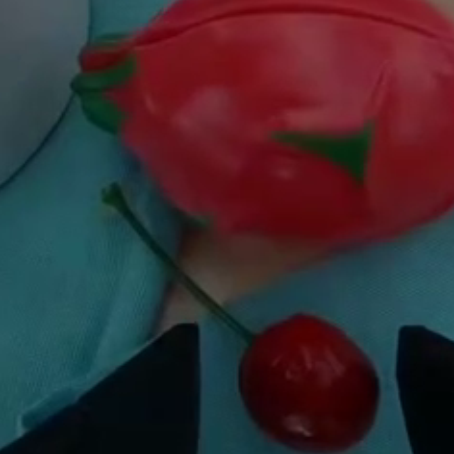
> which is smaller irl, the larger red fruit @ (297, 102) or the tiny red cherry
tiny red cherry
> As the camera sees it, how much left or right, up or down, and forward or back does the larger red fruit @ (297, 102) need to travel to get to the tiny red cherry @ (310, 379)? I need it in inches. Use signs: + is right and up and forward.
[0.1, -1.7, 0.5]
